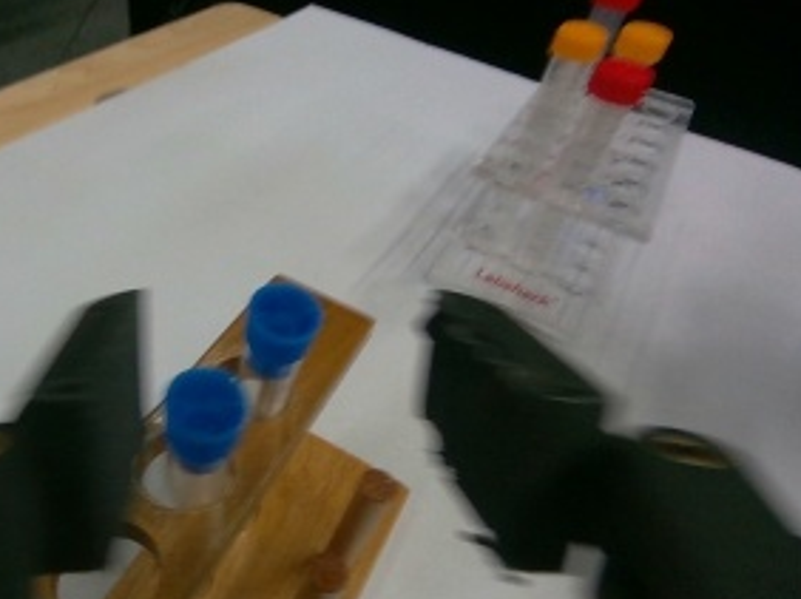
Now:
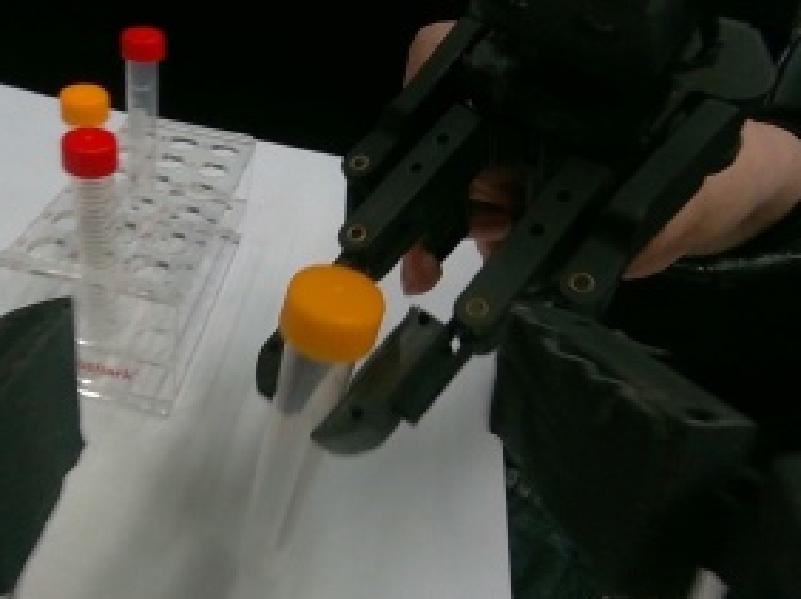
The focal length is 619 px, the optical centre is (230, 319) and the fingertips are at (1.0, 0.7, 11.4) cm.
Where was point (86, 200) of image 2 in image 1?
[595, 126]
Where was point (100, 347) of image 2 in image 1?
[528, 268]
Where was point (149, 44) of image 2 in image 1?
out of view
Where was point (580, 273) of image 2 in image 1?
out of view
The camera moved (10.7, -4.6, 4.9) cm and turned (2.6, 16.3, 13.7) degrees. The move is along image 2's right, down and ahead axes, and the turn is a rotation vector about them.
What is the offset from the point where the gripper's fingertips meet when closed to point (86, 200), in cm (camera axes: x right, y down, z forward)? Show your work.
In image 1: (595, 126)
Lens distortion: small
With the camera's turn undone = (595, 126) rotated by (-2.6, -16.3, -13.7) degrees = (341, 122)
Disparity in x = 341 - 86 = 255 px
Pixels from centre = 341 - 230 = 111 px
Depth = (focal length × move right - pixels from centre × move ahead) / disparity = (619 × 10.7 - 111 × 4.9) / 255 = (6623.3 - 543.9) / 255 = 6079.4 / 255 = 23.8 cm
Right of the camera = (x - centre x) × depth / focal length = (86 - 230) × 23.8 / 619 = -5.5 cm
Down from the camera = (y - centre y) × depth / focal length = (200 - 319) × 23.8 / 619 = -4.6 cm
Offset = (right, down, depth) - fingertips = (-5.5, -4.6, 23.8) - (1.0, 0.7, 11.4) = (-6.5, -5.3, 12.4) cm
Between the fingers? no
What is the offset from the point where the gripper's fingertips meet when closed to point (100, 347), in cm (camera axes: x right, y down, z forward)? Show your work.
In image 1: (528, 268)
Lens distortion: small
With the camera's turn undone = (528, 268) rotated by (-2.6, -16.3, -13.7) degrees = (318, 256)
Disparity in x = 318 - 100 = 218 px
Pixels from centre = 318 - 230 = 88 px
Depth = (focal length × move right - pixels from centre × move ahead) / disparity = (619 × 10.7 - 88 × 4.9) / 218 = (6623.3 - 431.2) / 218 = 6192.1 / 218 = 28.4 cm
Right of the camera = (x - centre x) × depth / focal length = (100 - 230) × 28.4 / 619 = -6.0 cm
Down from the camera = (y - centre y) × depth / focal length = (347 - 319) × 28.4 / 619 = 1.3 cm
Offset = (right, down, depth) - fingertips = (-6.0, 1.3, 28.4) - (1.0, 0.7, 11.4) = (-7.0, 0.6, 17.0) cm
Between the fingers? no
